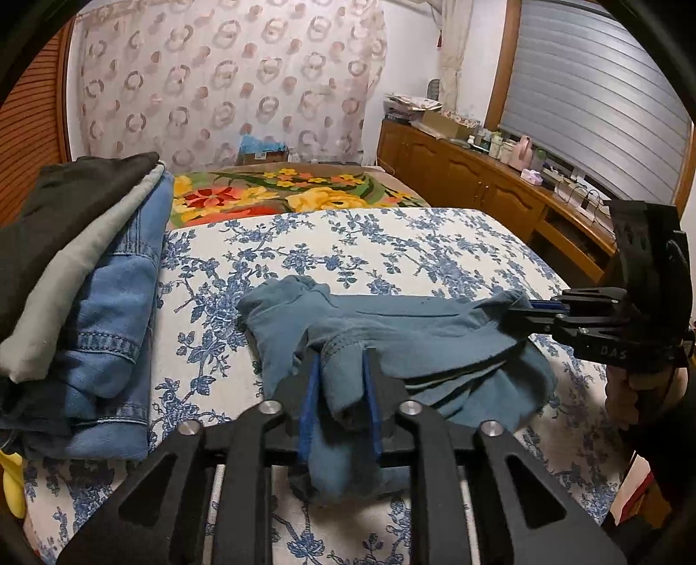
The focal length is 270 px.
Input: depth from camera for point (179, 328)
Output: 18.1 centimetres
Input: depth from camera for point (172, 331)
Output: 17.7 centimetres
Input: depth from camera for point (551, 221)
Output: 102.8 centimetres
